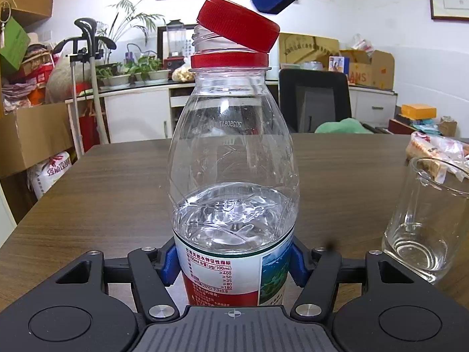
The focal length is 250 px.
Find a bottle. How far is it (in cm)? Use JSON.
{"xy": [234, 194], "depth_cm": 8.5}
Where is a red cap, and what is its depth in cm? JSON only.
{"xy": [232, 21], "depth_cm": 6.6}
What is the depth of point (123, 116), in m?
1.38
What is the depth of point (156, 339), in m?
0.05
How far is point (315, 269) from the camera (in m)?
0.09
